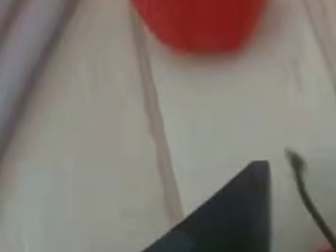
Tell me the distance from the viewpoint to pixel (217, 158). Answer in m. 0.12 m from the camera.
What distance separates pixel (202, 25) from the camera, in m? About 0.12 m from the camera.
If I'm looking through this camera, how far away is pixel (269, 34), in m? I'd say 0.13 m.
Along the viewing direction, how far away is pixel (202, 68), in m? Somewhere near 0.13 m.
Depth estimate for pixel (46, 239), please. Answer in m. Somewhere near 0.13 m.
how far away is pixel (217, 158) from pixel (12, 101)
Answer in m. My estimate is 0.06 m.
